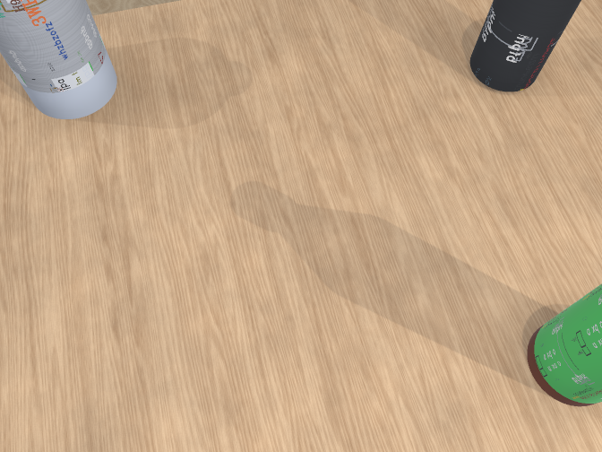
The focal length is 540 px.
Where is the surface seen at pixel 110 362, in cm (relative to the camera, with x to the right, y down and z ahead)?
(-15.3, 11.0, 43.3)

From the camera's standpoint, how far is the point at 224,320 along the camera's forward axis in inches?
17.74

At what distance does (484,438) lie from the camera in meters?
0.412

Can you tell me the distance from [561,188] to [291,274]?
26.9cm

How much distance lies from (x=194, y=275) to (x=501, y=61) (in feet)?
1.170

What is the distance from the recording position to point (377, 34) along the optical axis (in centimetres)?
60.1

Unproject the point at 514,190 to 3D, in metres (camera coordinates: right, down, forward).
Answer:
(0.202, -0.033, 0.512)

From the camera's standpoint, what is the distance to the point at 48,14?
439mm

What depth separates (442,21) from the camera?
2.007ft

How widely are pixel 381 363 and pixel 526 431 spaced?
11.9cm

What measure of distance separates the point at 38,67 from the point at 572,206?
50.1 centimetres

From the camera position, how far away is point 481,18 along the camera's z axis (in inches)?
24.20

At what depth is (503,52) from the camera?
51.9 cm

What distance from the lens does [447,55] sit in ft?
1.931

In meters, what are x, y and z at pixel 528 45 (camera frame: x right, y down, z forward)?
(0.211, -0.167, 0.502)

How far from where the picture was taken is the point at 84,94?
522mm

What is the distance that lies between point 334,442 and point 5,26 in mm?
419
